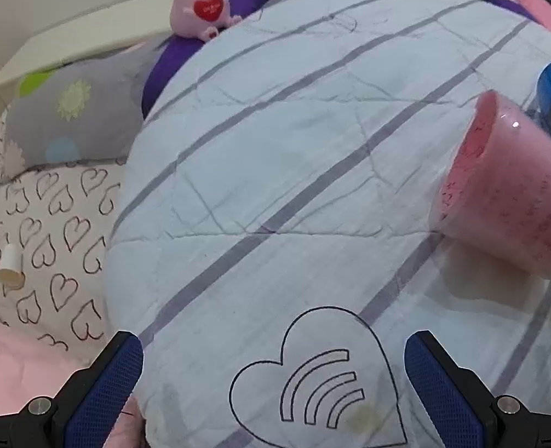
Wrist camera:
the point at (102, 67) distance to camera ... 0.779 m
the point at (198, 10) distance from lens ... 0.492 m
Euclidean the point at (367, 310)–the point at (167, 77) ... 0.497 m
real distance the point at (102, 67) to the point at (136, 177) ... 0.817 m
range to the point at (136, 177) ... 0.192 m
